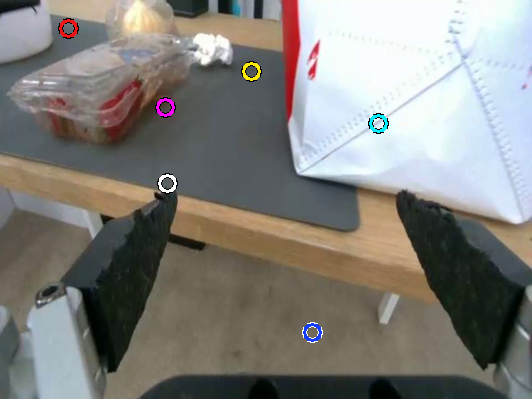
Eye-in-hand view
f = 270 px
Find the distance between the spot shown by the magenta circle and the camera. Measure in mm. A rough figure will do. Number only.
336
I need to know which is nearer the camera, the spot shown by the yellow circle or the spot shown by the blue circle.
spot shown by the yellow circle
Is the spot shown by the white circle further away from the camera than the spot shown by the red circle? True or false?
False.
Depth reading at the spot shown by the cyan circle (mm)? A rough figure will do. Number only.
213
